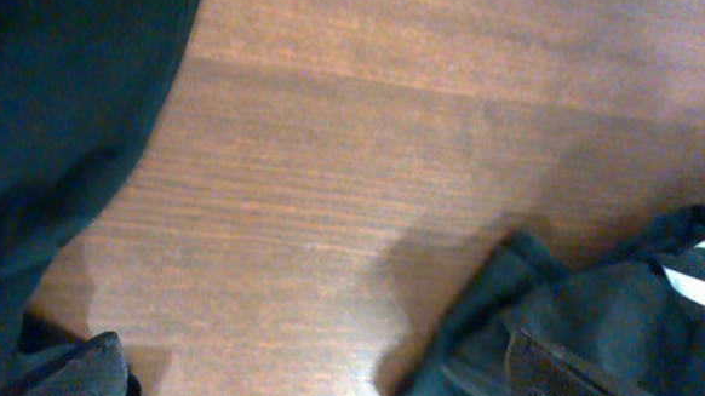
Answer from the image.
**Question:** Would a 17 cm advance of the TCP along its approach vector fall short of the plain black garment seen at (609, 310)? Reply YES or NO.
**Answer:** NO

**Question:** Estimate the left/right move needed to align the gripper with the plain black garment seen at (609, 310). I need it in centimeters.
**Answer:** 16.7 cm right

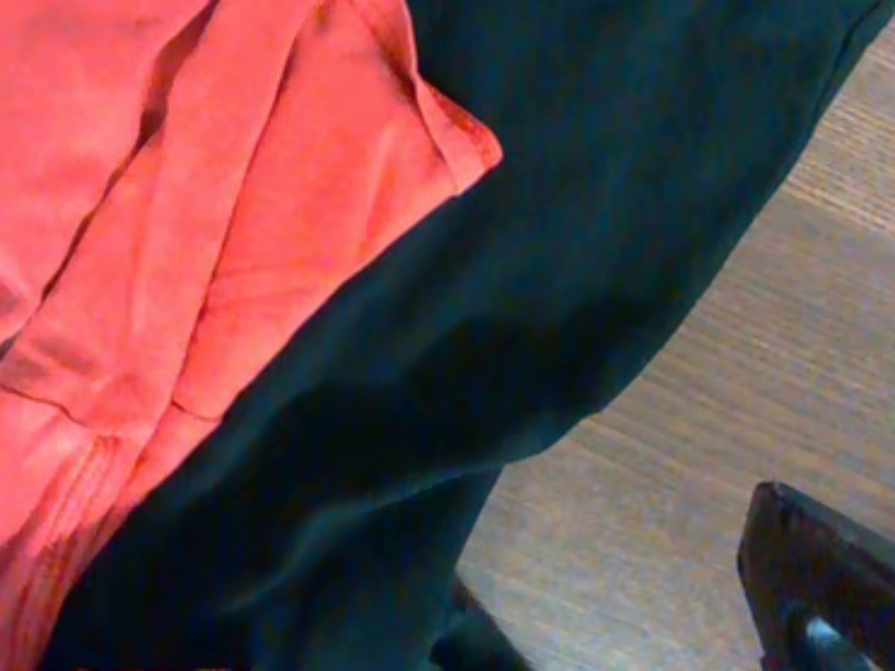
**Question:** Would a 6 cm advance of the TCP along its approach vector fall short of the red T-shirt seen at (107, 133)? Reply YES or NO.
**Answer:** YES

**Question:** Estimate the left/right move needed to align the gripper with the red T-shirt seen at (107, 133). I need it in centimeters.
**Answer:** 6.9 cm left

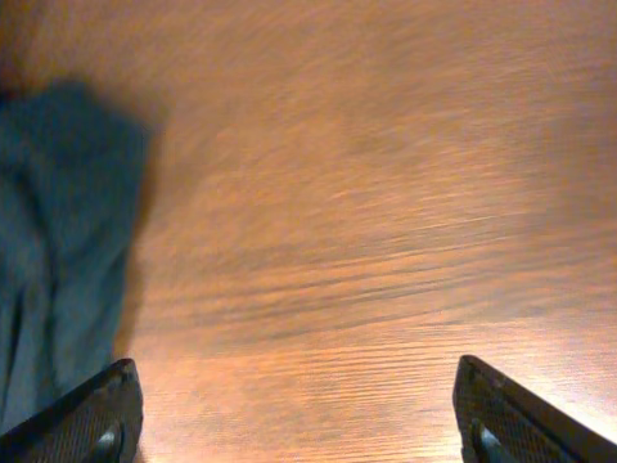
**Question:** Estimate the left/right move needed to align the gripper with the black soft cloth seen at (14, 171). I need it in centimeters.
**Answer:** 11.9 cm left

